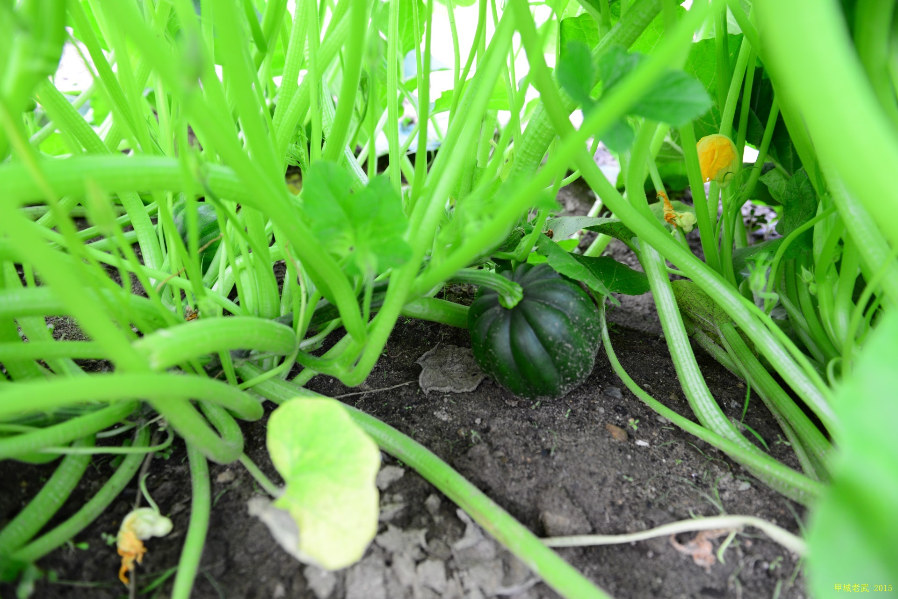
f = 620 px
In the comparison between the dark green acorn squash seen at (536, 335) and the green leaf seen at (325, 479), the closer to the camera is the green leaf.
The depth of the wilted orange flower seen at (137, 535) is 0.420 meters.
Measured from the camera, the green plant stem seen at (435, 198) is 0.450 meters away.
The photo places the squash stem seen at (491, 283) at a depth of 0.548 meters.
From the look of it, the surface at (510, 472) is 0.490 meters from the camera.
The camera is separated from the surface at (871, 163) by 0.302 meters.
